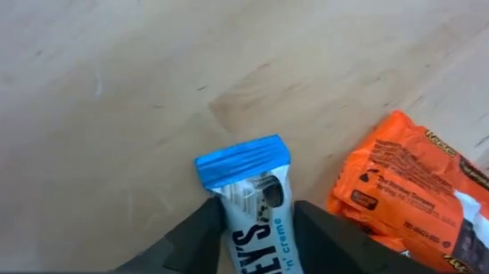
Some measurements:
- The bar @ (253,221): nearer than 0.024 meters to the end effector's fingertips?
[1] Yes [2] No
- [1]
